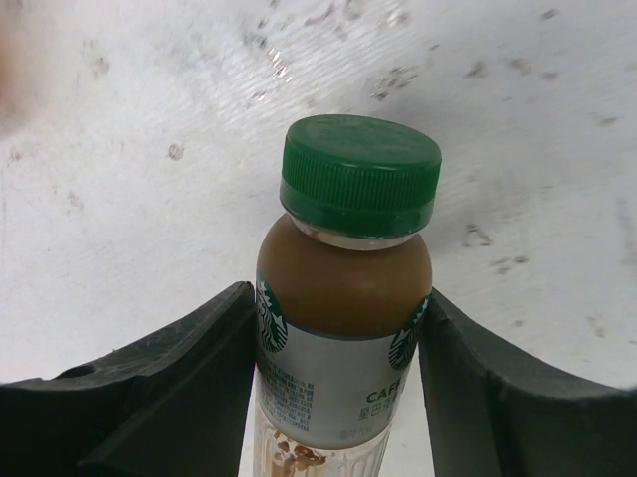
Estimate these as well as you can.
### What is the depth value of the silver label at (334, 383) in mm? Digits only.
116

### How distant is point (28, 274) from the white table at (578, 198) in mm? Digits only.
273

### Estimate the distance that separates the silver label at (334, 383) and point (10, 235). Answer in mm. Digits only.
198

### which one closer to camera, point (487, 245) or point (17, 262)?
point (487, 245)

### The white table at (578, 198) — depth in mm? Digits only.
182

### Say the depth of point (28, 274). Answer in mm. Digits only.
233

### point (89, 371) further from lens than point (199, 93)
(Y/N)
N.

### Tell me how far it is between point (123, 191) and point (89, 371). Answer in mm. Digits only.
151

